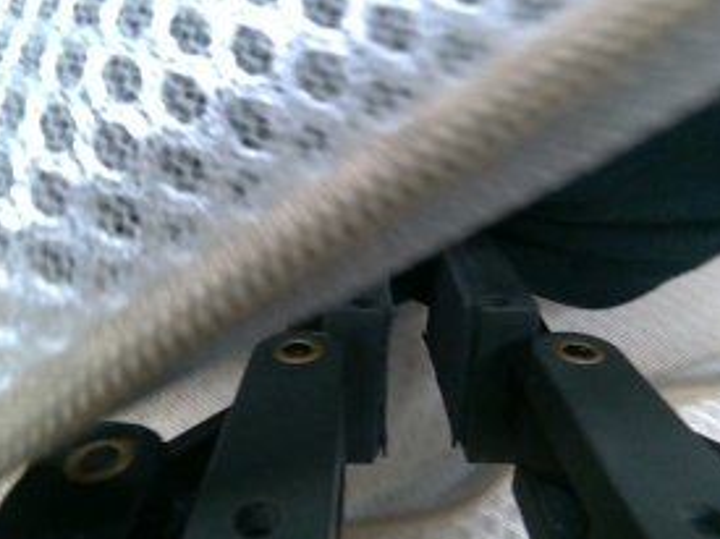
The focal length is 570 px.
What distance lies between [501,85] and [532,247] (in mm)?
61

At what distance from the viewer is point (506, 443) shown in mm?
84

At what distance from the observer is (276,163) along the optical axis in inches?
2.65

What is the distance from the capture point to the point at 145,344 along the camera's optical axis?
6.8 cm

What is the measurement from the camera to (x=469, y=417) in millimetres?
83

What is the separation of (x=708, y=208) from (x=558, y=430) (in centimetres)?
6.8

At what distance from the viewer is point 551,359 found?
0.07 metres

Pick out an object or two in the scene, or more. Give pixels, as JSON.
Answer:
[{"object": "hem", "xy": [336, 234]}]

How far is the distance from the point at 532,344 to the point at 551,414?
1.1 cm

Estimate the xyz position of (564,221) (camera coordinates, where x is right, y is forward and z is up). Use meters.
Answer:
(0.040, 0.111, 0.010)

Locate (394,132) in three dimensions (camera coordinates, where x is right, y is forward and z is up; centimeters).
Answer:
(0.4, 6.4, 1.6)

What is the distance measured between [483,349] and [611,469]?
2.8 centimetres

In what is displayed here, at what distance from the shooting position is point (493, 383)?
3.21 inches

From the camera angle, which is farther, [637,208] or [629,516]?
[637,208]

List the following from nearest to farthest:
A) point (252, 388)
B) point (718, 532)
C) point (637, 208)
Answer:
point (718, 532) < point (252, 388) < point (637, 208)

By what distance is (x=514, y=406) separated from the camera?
0.264ft

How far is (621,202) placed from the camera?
108 mm

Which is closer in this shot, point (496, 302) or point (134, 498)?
point (134, 498)
